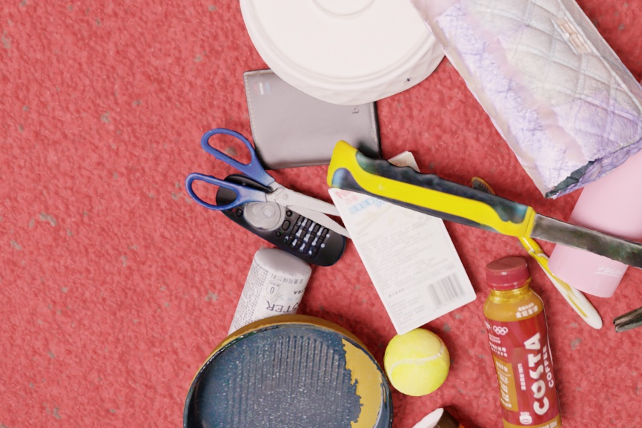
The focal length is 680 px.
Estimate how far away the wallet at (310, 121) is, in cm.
64.2
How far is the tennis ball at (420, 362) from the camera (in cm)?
66.9
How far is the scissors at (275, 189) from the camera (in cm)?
64.6
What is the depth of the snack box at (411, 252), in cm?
64.6
